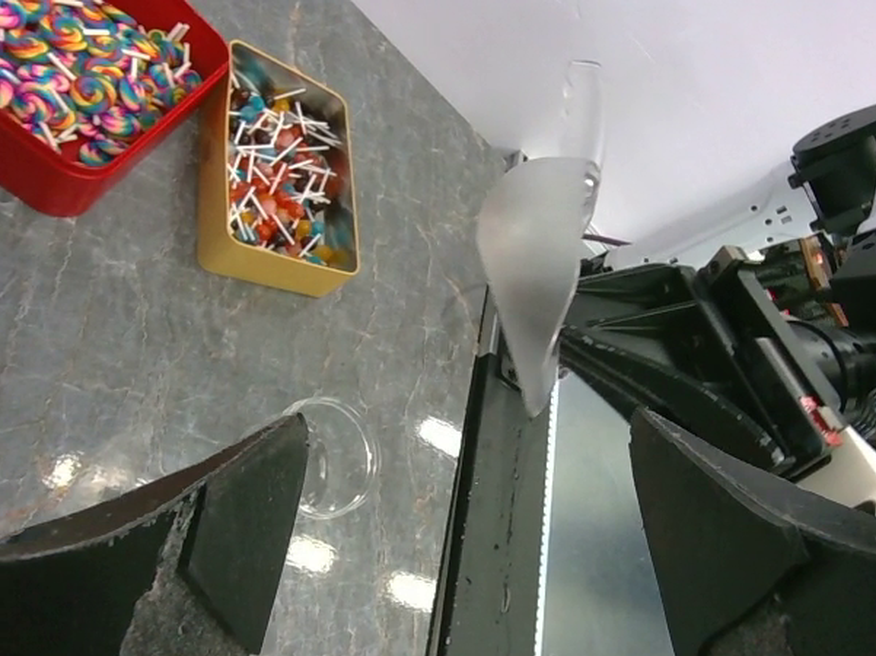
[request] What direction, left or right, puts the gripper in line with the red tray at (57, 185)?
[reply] Left
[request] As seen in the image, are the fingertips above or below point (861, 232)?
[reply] Below
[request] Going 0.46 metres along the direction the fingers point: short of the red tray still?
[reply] No
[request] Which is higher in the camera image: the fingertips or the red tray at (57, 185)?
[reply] The red tray at (57, 185)
